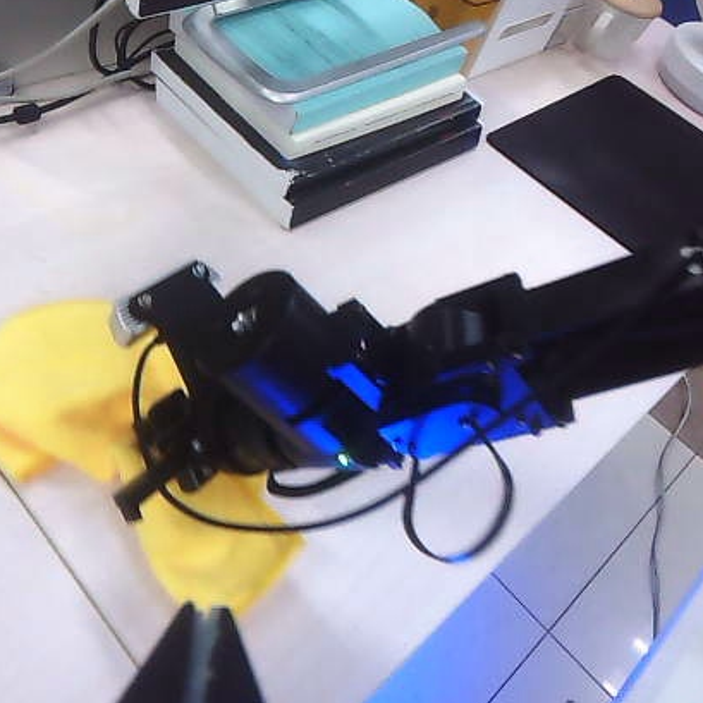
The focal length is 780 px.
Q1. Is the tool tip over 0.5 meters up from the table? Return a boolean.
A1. false

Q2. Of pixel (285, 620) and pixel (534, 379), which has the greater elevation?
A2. pixel (534, 379)

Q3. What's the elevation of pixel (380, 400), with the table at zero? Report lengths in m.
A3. 0.191

